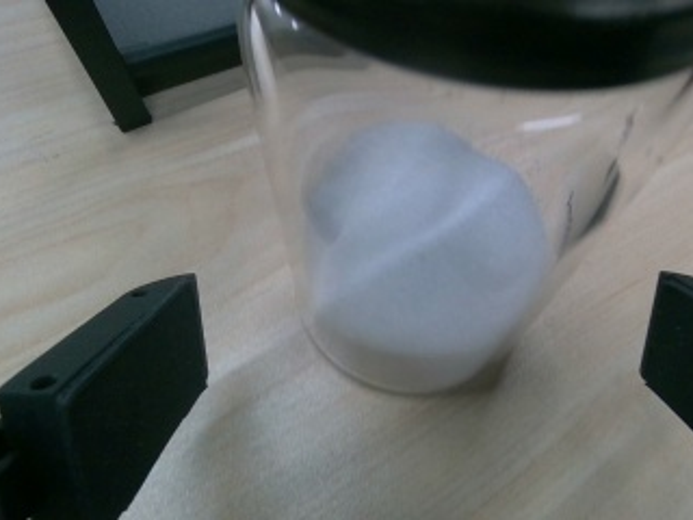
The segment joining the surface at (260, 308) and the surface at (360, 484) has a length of 2.1 in.
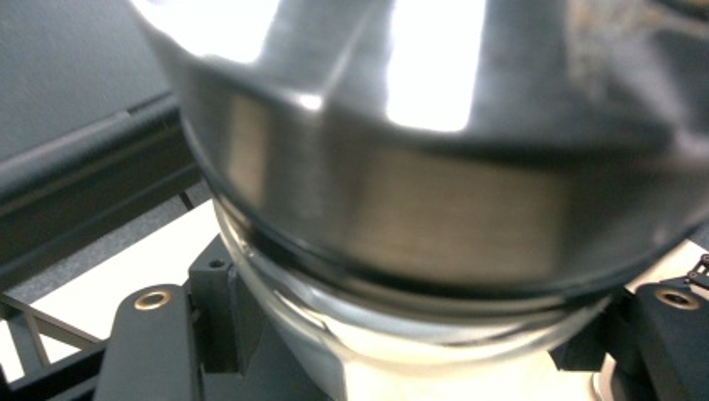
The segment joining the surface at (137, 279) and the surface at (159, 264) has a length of 1.0 in.
